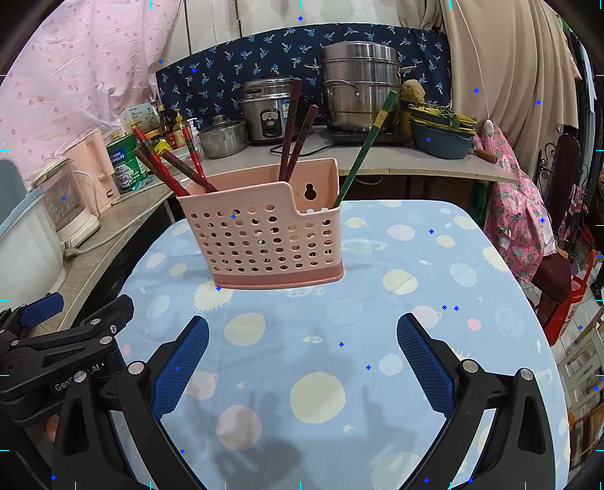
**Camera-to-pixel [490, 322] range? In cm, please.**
roughly 21.1 cm

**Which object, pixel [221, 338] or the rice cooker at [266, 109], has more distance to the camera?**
the rice cooker at [266, 109]

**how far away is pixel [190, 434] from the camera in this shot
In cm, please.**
roughly 16.1 cm

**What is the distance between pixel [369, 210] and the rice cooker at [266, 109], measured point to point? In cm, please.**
roughly 55.5 cm

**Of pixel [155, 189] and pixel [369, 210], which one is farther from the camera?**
pixel [155, 189]

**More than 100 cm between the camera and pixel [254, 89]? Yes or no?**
no

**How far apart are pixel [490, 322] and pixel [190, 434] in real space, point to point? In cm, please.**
roughly 36.0 cm

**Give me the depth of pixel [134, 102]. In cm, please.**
roughly 71.0 cm

